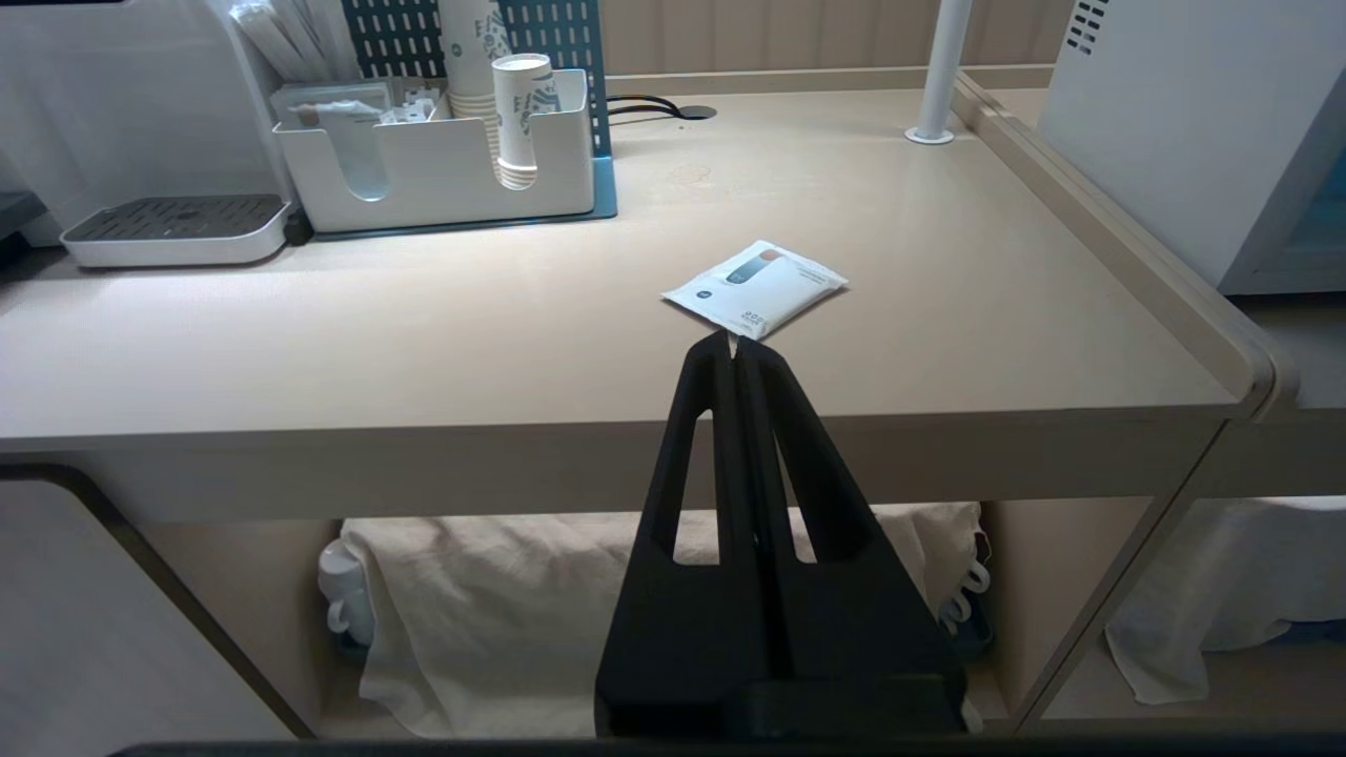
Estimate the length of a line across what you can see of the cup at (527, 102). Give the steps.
Real size ≈ 9.9 cm
Opposite edges: (523, 53), (533, 166)
Size in pixels = √((533 − 523)² + (166 − 53)²) = 113 px
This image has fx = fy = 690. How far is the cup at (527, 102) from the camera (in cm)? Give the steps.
Depth = focal length × real size / size in pixels = 690 × 9.9 / 113 = 60.5 cm
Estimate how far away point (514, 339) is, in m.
0.529
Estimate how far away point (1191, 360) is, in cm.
48.6
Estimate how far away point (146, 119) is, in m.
0.636
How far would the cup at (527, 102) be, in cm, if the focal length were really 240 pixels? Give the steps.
Depth = focal length × real size / size in pixels = 240 × 9.9 / 113 = 21.0 cm
